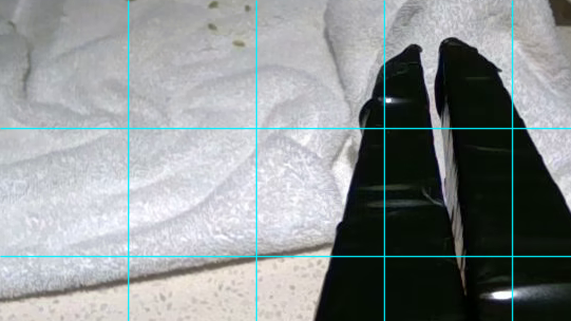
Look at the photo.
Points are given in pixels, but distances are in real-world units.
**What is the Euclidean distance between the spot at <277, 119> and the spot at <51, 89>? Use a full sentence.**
The actual distance between the spot at <277, 119> and the spot at <51, 89> is close to 5.7 inches.

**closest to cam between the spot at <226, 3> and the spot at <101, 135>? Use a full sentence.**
The spot at <226, 3> and the spot at <101, 135> differ in depth, and the closer of them is the spot at <101, 135>.

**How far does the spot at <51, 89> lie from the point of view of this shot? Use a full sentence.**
The distance from the camera to the spot at <51, 89> is 17.8 inches.

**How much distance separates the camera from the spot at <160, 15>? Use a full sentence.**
The range from the camera to the spot at <160, 15> is 19.6 inches.

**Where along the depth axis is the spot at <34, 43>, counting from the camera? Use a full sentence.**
The estimated depth of the spot at <34, 43> from the camera is 19.1 inches.

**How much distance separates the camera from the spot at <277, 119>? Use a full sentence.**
The spot at <277, 119> has a depth from the camera of 16.8 inches.

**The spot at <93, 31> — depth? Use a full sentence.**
The scene depth at the spot at <93, 31> is 19.3 inches.

